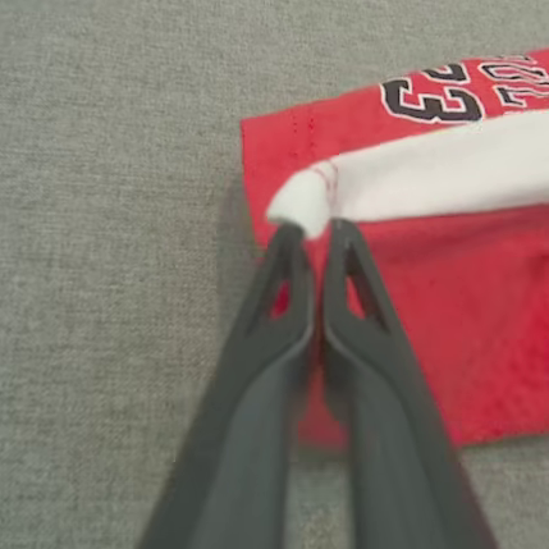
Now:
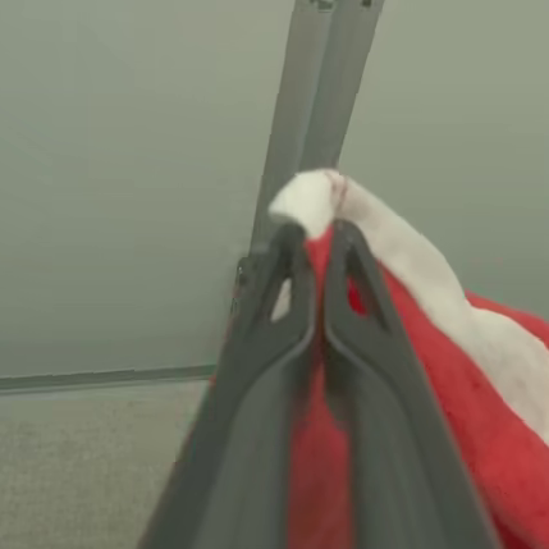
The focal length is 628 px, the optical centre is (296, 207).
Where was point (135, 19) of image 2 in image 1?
out of view
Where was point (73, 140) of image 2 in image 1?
out of view
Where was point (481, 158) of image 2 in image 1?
out of view
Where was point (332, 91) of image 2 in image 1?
out of view
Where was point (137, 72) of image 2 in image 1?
out of view
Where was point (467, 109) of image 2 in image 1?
out of view
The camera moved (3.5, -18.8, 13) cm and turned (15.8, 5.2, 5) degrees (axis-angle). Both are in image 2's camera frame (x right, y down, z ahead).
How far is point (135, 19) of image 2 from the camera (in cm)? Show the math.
In image 1: out of view, so can't triangulate
Depth ≈ 42.8 cm
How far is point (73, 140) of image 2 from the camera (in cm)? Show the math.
In image 1: out of view, so can't triangulate
Depth ≈ 46.8 cm
